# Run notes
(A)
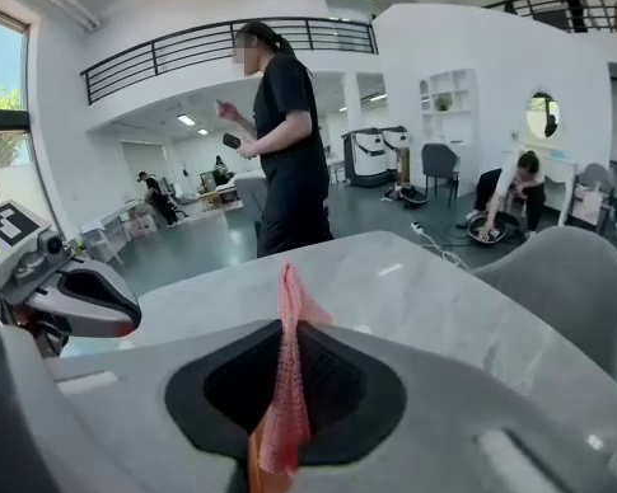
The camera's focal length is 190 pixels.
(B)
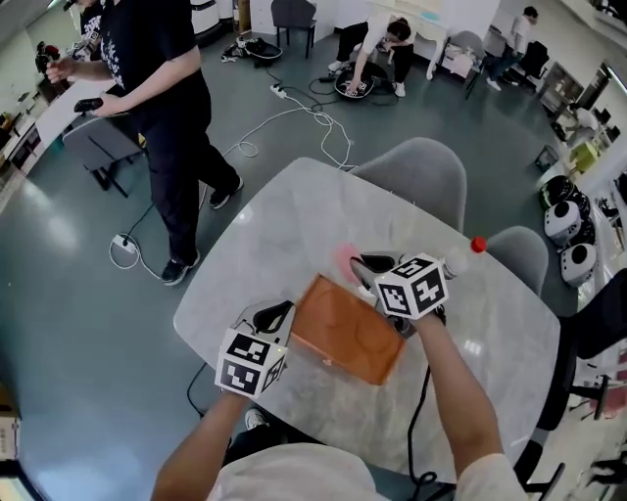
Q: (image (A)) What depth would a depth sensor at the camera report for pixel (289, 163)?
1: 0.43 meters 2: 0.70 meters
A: 2
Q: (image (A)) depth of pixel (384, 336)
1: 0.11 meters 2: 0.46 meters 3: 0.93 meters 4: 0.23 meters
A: 4
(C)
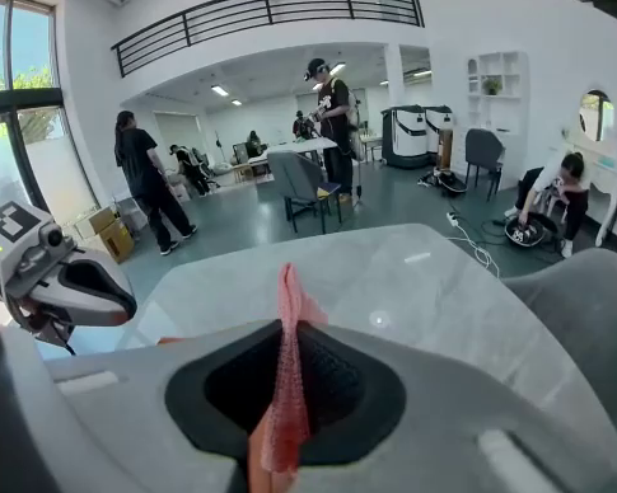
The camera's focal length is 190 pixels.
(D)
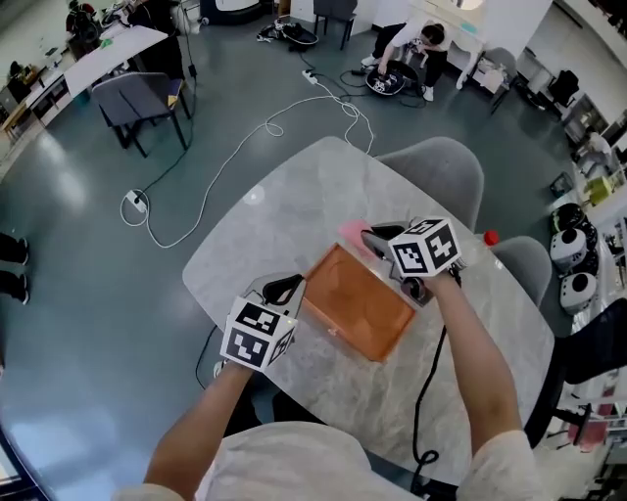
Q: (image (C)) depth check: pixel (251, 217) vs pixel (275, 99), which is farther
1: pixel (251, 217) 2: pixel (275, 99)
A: 2
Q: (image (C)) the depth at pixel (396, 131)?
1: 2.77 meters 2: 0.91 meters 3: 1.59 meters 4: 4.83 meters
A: 1
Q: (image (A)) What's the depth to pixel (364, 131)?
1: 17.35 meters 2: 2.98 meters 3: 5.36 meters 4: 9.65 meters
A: 2
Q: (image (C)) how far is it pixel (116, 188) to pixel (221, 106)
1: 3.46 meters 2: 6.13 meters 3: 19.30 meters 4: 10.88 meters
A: 1
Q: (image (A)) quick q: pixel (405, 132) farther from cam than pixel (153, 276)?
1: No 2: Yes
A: 2
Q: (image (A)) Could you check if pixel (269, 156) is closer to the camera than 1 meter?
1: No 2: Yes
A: 2
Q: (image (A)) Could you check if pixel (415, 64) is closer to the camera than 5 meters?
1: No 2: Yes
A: 2
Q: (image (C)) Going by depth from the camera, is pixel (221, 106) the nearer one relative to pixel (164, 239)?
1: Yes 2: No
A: 2
